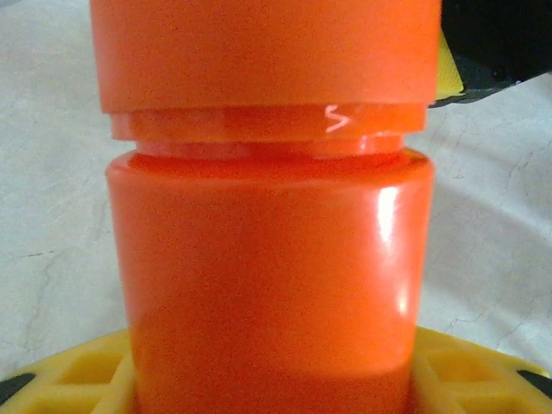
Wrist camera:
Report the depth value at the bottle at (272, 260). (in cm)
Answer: 4.9 centimetres
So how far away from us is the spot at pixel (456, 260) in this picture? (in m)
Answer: 0.310 metres
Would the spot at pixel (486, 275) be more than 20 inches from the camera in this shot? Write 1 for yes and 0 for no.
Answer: 0
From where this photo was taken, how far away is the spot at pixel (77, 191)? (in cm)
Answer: 28.2 centimetres
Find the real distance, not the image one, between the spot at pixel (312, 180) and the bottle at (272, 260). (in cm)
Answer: 1.3 centimetres
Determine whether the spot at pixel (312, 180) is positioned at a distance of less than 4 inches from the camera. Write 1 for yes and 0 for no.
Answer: 1
